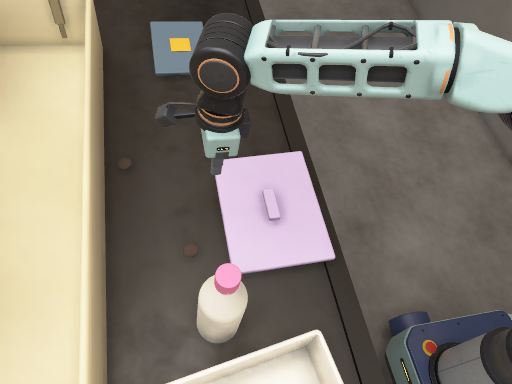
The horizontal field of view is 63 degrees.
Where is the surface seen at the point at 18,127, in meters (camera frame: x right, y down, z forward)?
(-0.490, -0.133, 0.854)

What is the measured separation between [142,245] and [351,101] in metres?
1.659

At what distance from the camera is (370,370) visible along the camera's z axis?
0.696m

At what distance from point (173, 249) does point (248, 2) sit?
2.633 ft

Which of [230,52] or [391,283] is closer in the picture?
[230,52]

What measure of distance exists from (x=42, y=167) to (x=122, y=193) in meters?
0.162

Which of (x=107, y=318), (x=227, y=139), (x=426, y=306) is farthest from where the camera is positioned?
(x=426, y=306)

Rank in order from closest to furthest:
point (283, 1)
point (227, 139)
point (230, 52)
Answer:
point (230, 52) → point (227, 139) → point (283, 1)

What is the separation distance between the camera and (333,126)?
2042 mm

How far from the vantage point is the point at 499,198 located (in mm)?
1942

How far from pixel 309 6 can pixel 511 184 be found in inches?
60.64

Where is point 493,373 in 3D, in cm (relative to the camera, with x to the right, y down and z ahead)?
(57.2, 43.7, 99.8)

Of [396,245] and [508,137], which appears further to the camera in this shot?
[508,137]

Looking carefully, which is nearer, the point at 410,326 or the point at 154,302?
the point at 154,302

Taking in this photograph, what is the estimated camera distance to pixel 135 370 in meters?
0.655

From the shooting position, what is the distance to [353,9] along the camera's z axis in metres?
2.616

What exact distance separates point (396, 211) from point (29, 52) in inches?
58.48

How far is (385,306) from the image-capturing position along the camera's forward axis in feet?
5.159

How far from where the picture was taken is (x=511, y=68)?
0.412 m

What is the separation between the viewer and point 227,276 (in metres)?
0.529

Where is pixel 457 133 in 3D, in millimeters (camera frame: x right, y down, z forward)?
(1041, -302, 2140)

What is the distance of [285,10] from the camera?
2.507 metres

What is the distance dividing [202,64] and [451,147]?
1917mm
